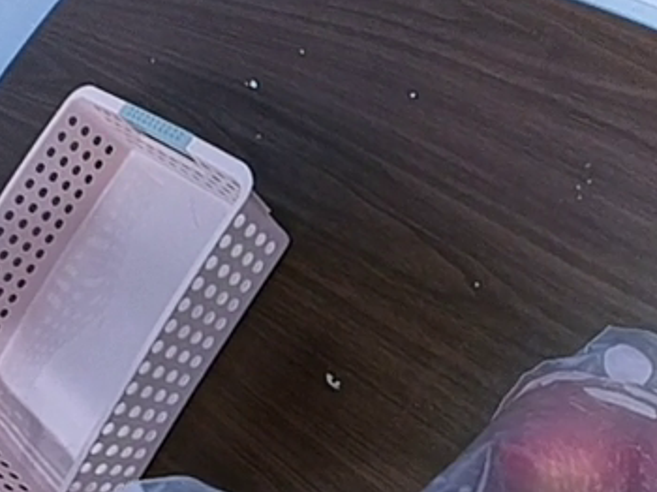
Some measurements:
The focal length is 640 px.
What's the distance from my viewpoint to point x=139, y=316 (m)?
0.462 m
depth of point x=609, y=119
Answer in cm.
39.6 cm
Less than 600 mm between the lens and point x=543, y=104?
yes
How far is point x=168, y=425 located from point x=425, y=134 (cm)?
26.7 cm
